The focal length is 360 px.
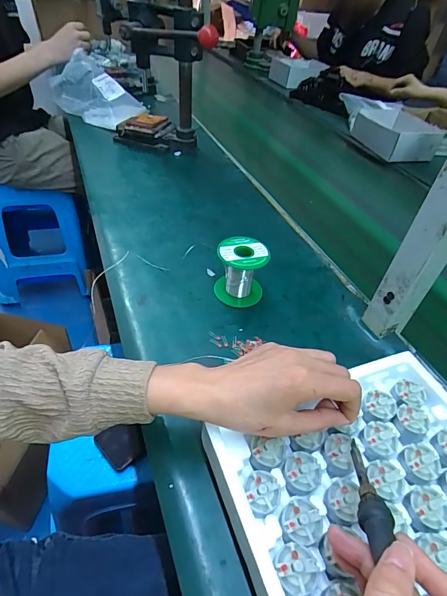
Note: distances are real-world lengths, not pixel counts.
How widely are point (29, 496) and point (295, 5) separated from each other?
1.92 metres

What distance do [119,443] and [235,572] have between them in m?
0.35

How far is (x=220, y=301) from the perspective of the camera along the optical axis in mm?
508

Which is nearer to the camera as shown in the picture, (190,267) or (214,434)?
(214,434)

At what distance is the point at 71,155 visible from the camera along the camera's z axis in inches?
42.72

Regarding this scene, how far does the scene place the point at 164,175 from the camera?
76.9 centimetres

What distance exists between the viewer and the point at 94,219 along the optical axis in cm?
63.9

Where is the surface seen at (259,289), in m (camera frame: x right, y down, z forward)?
(0.053, -0.012, 0.516)

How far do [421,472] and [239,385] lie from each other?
182 millimetres

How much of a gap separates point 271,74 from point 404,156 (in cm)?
79.6

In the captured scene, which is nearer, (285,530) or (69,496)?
(285,530)

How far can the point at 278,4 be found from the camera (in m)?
1.43

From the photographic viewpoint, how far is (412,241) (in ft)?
1.28

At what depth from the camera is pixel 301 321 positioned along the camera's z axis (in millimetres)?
495

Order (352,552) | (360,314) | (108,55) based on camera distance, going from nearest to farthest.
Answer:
(352,552) → (360,314) → (108,55)

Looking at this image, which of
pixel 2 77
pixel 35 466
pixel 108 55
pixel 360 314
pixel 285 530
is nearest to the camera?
pixel 285 530

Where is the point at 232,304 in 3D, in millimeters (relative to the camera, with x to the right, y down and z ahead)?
(13, 10, 504)

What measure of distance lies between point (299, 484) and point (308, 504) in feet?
0.06

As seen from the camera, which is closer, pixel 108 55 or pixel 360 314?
pixel 360 314

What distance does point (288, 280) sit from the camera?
53.8 centimetres

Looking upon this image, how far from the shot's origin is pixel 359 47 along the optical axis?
64.23 inches

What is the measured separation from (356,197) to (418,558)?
96.3 centimetres

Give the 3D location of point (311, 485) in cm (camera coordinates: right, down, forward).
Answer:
(7.4, 15.8, 30.0)
